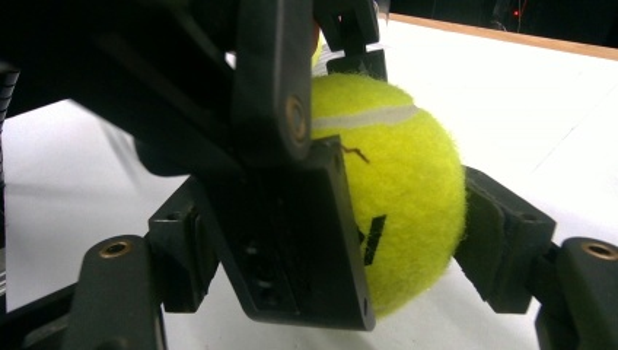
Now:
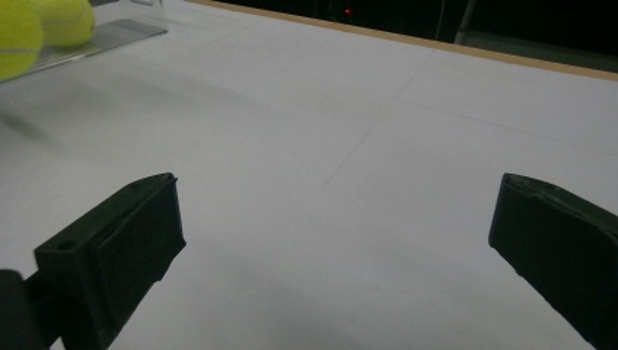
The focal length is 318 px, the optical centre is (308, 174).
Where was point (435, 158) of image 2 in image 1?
out of view
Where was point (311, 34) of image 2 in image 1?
[579, 66]
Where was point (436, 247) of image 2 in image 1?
out of view
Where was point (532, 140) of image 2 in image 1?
out of view
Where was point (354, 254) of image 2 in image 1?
out of view
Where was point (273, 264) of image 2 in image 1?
out of view
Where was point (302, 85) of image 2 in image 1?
out of view
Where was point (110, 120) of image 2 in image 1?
hidden
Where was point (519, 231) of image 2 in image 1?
on the gripper
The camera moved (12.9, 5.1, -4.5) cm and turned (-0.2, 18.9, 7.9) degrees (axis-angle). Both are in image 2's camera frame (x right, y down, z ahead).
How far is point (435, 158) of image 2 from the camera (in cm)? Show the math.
In image 1: out of view, so can't triangulate
Depth: about 21.2 cm
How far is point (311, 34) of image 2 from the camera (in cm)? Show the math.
In image 1: (579, 66)
Lens distortion: small
Without the rotation = (579, 66) rotated by (0.2, -18.9, -7.9) degrees = (421, 60)
Disparity in x = 421 - 311 = 110 px
Pixels from centre = 421 - 308 = 113 px
Depth = (focal length * move right - pixels from centre * move ahead) / disparity = (318 * 12.9 - 113 * (-4.5)) / 110 = (4102.2 - (-508.5)) / 110 = 4610.7 / 110 = 41.9 cm
